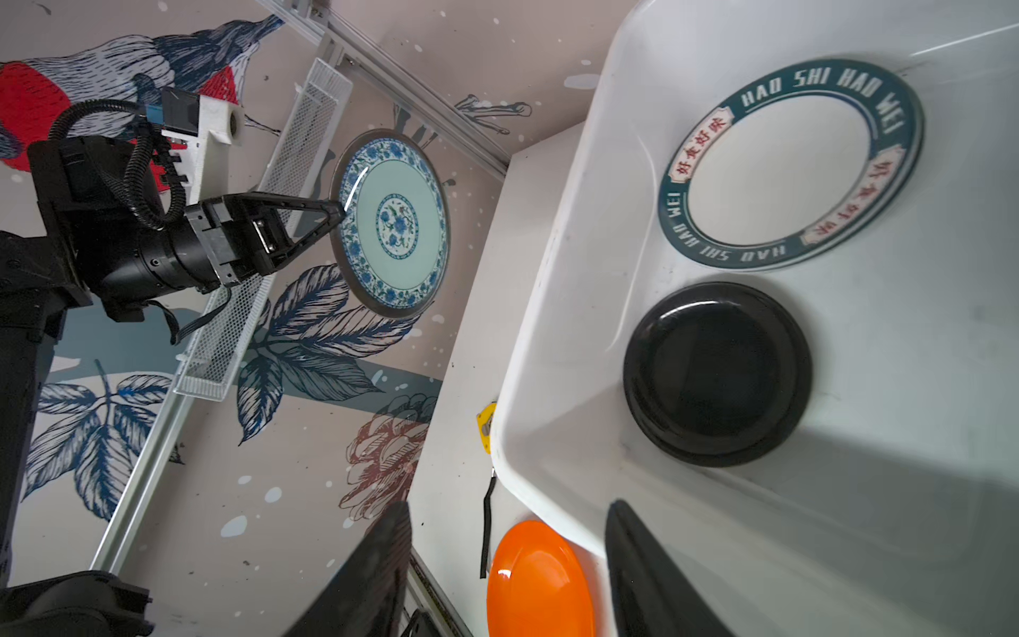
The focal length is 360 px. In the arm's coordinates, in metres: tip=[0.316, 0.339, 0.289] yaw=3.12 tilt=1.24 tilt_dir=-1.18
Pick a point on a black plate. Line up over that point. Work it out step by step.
Black plate: at (716, 375)
Spot straight below the gripper: (802, 542)
Error right in the picture ≈ -0.016 m
Error up in the picture ≈ 0.118 m
Picture right, in the arm's axes = (cos(yaw), sin(yaw)) = (cos(3.12), sin(3.12)) = (-1.000, 0.022)
Picture up, in the arm's axes = (-sin(yaw), cos(yaw)) = (-0.022, -1.000)
Move = error right * picture right + error up * picture up = -0.016 * (-1.000, 0.022) + 0.118 * (-0.022, -1.000) = (0.013, -0.118) m
Target = tip + move = (0.316, 0.339) + (0.013, -0.118) = (0.329, 0.221) m
Distance to move = sqrt(0.013^2 + (-0.118)^2) = 0.119 m
Lined up already (within 0.02 m)? 0.119 >= 0.02, so no
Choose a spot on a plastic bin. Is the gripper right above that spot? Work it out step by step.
Plastic bin: at (551, 319)
Spot straight below the gripper: (802, 542)
Error right in the picture ≈ -0.095 m
Error up in the picture ≈ 0.160 m
Picture right, in the arm's axes = (cos(yaw), sin(yaw)) = (cos(3.12), sin(3.12)) = (-1.000, 0.022)
Picture up, in the arm's axes = (-sin(yaw), cos(yaw)) = (-0.022, -1.000)
Move = error right * picture right + error up * picture up = -0.095 * (-1.000, 0.022) + 0.160 * (-0.022, -1.000) = (0.091, -0.162) m
Target = tip + move = (0.316, 0.339) + (0.091, -0.162) = (0.407, 0.177) m
Distance to move = sqrt(0.091^2 + (-0.162)^2) = 0.186 m
Lined up (within 0.02 m)? 0.186 >= 0.02, so no
